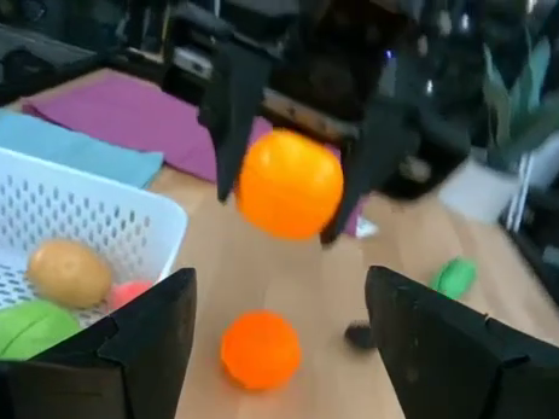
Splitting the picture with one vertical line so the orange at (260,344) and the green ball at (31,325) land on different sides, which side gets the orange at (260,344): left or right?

right

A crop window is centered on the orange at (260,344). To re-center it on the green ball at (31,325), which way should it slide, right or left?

left

